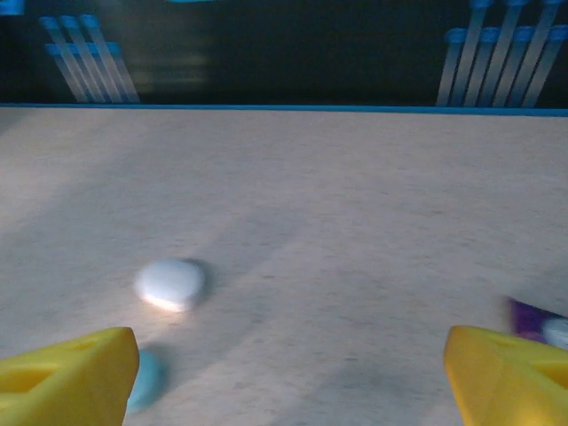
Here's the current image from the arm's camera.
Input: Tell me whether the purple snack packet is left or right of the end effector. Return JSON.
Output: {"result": "right"}
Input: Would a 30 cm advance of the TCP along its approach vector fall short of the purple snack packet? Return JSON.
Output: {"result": false}
